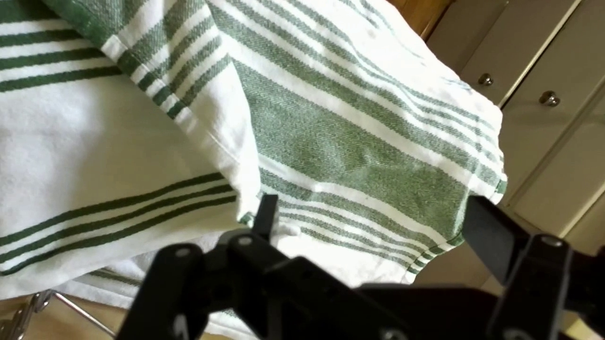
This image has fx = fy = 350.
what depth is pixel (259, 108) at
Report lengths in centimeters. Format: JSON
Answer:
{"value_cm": 26.6}
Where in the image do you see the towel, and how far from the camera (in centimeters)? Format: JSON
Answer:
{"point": [340, 123], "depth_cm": 28.2}
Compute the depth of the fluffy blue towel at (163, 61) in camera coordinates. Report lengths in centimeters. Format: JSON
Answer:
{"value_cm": null}
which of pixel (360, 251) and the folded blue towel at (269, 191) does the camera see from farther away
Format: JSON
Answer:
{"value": null}
